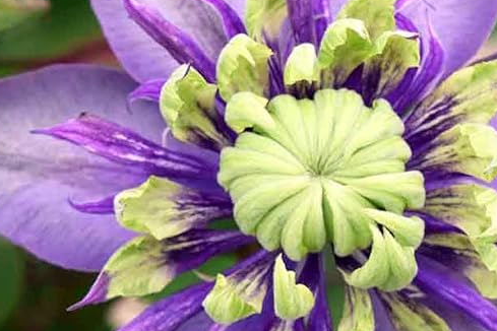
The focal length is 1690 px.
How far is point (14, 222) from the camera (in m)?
0.295
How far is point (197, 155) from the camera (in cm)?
29.9
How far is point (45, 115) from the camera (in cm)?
29.8
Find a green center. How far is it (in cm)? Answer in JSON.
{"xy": [317, 171], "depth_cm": 28.0}
